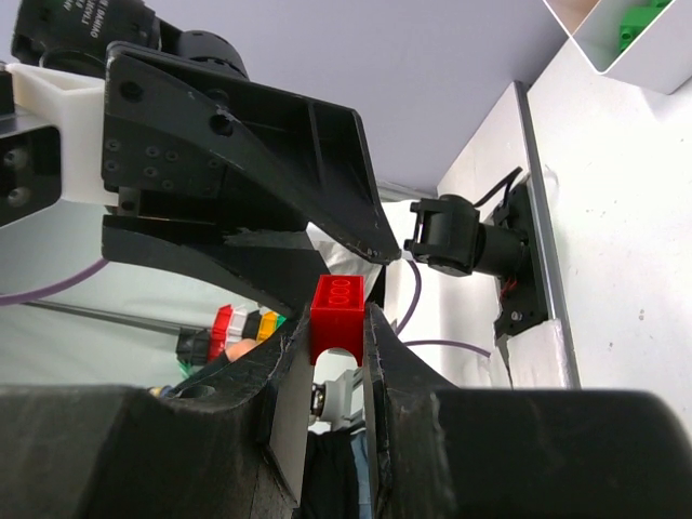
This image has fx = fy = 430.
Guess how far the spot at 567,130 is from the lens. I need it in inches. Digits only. 20.3
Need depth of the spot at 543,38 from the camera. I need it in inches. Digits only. 23.6
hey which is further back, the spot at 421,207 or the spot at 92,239 spot at 92,239
